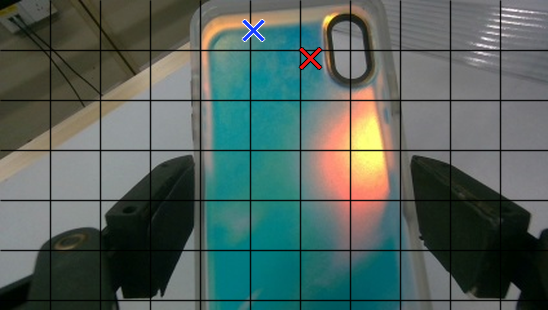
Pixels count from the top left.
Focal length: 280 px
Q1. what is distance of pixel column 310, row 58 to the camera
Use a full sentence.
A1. As far as I can tell, pixel column 310, row 58 is 0.093 metres from the camera.

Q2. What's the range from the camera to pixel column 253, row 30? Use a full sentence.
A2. The camera sees pixel column 253, row 30 at a depth of 0.095 metres.

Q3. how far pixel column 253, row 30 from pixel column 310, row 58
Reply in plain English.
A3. Straight-line distance, pixel column 253, row 30 to pixel column 310, row 58: 0.022 metres.

